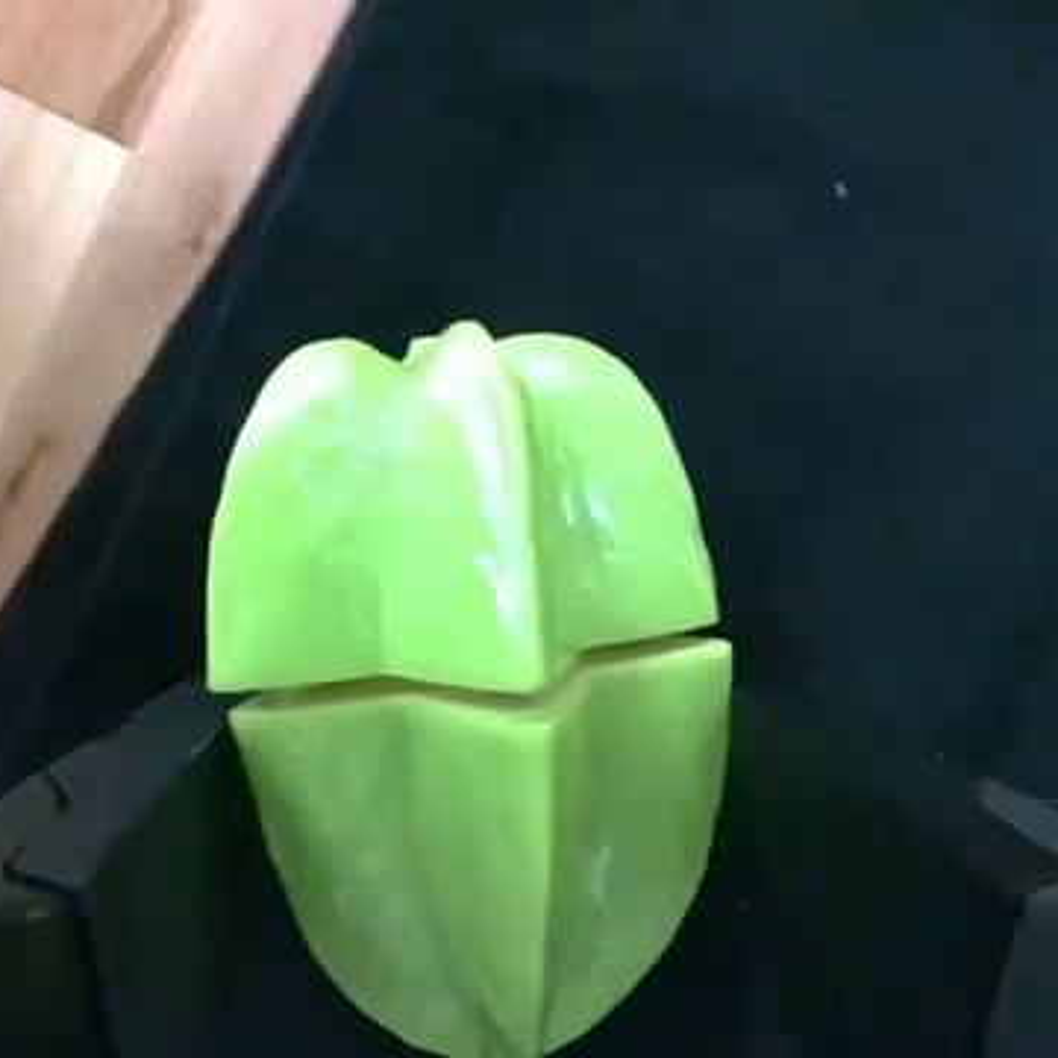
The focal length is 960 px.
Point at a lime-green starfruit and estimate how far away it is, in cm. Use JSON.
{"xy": [465, 586], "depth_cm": 8.5}
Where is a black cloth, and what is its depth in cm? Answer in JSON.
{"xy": [936, 230], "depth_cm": 12.1}
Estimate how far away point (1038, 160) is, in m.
0.123
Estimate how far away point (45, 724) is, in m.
0.109
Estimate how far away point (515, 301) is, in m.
0.116
